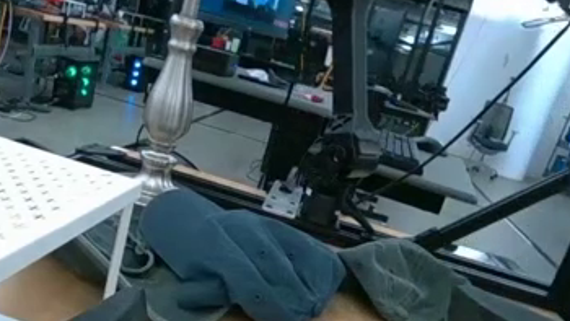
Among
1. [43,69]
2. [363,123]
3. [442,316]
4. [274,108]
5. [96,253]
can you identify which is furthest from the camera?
[43,69]

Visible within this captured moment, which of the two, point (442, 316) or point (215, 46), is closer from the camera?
point (442, 316)

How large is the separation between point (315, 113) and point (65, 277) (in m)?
0.795

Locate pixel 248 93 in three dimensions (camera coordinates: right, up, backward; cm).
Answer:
(-8.7, 15.0, -122.5)

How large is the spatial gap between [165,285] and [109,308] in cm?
40.0

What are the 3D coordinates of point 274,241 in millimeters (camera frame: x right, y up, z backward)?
(-11, -81, -517)

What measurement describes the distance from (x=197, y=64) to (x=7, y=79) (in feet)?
8.701

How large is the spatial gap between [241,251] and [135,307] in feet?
1.259

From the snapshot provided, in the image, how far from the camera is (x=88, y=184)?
31.6 cm

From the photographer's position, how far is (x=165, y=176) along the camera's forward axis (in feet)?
2.178

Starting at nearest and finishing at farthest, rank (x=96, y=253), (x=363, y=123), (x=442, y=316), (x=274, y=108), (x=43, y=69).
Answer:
1. (x=96, y=253)
2. (x=442, y=316)
3. (x=363, y=123)
4. (x=274, y=108)
5. (x=43, y=69)

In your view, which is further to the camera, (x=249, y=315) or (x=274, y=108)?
(x=274, y=108)

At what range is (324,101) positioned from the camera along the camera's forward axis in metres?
1.256

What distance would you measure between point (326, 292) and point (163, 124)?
0.916 ft

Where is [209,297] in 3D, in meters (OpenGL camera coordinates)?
(-0.067, -0.120, -0.451)

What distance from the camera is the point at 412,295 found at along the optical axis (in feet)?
1.920

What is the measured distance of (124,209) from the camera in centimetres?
34.3

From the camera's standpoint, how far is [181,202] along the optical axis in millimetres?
545

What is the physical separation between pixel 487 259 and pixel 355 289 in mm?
361

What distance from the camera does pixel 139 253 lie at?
19.43 inches

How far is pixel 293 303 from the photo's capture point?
0.474 m

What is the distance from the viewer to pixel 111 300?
9.4 cm

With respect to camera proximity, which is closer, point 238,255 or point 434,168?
point 238,255
